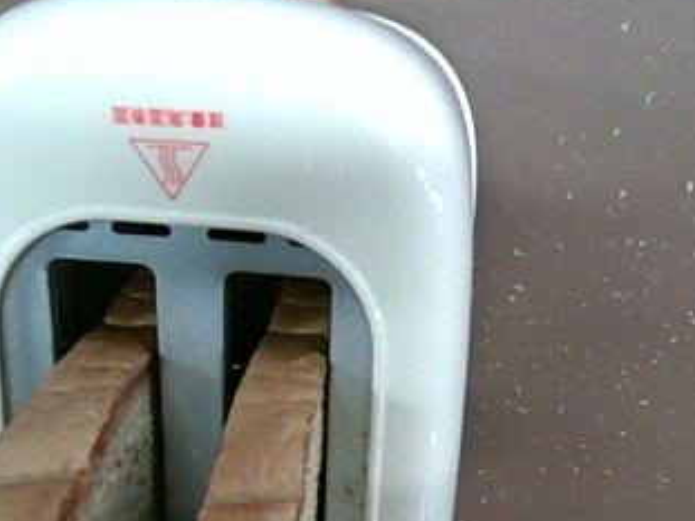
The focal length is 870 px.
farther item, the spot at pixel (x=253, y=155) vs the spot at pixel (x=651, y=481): the spot at pixel (x=651, y=481)
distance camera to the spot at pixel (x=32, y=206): 20 centimetres
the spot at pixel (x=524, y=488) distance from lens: 38 centimetres
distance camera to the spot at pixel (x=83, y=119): 19 centimetres
